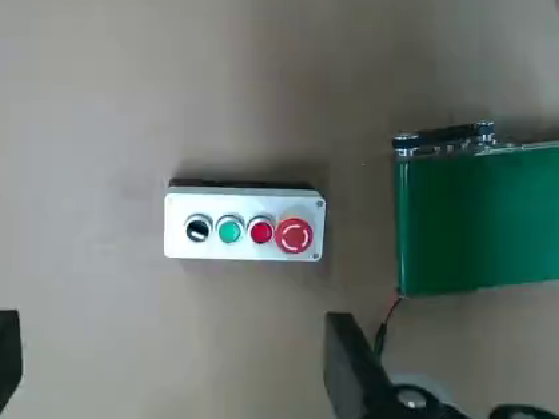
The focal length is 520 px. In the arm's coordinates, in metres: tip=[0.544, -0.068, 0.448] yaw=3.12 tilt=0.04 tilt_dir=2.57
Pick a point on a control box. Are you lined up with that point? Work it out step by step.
Control box: pixel (244, 223)
Spot straight below the gripper: (189, 139)
Offset right in the image: about 0.058 m
Offset up in the image: about -0.081 m
Image right, in the arm's axes = (cos(yaw), sin(yaw)) = (cos(3.12), sin(3.12)) = (-1.000, 0.022)
Image up, in the arm's axes = (-sin(yaw), cos(yaw)) = (-0.022, -1.000)
Move = offset right * image right + offset up * image up = 0.058 * (-1.000, 0.022) + (-0.081) * (-0.022, -1.000) = (-0.056, 0.082) m
New position = tip + move = (0.544, -0.068) + (-0.056, 0.082) = (0.488, 0.014) m
Distance to move = sqrt((-0.056)^2 + 0.082^2) = 0.099 m
Lined up (within 0.02 m)? 0.099 >= 0.02, so no
